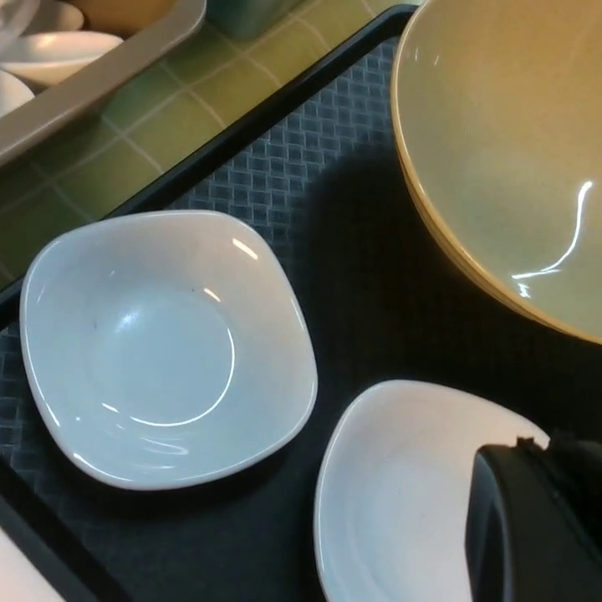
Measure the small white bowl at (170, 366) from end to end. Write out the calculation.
Real span ≈ 12.7 cm
Endpoints: (30, 384), (300, 312)
Apparent span = √((300 - 30)² + (384 - 312)²) = 279 px
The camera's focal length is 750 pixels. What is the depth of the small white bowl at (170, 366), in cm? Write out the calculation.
Depth = focal length · real span / apparent span = 750 · 12.7 / 279 = 34.1 cm
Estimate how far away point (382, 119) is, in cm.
46.0
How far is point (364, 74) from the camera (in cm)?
46.9
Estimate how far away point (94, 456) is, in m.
0.312
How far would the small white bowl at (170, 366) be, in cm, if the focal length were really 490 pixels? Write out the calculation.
Depth = focal length · real span / apparent span = 490 · 12.7 / 279 = 22.3 cm
